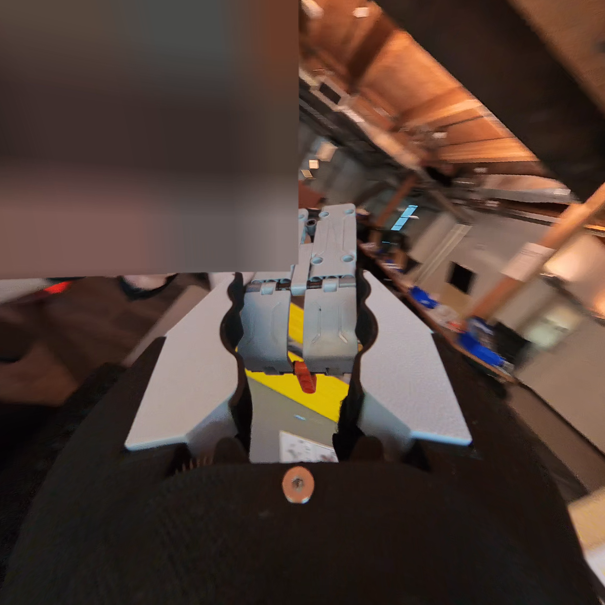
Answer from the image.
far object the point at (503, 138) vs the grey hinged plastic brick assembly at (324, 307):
point at (503, 138)
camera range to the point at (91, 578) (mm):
41
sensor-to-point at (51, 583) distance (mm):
43
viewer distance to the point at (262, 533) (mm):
45
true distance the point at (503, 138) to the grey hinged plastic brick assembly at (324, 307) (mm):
6275
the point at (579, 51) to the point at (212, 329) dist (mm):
3717
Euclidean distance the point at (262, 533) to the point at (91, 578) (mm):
25
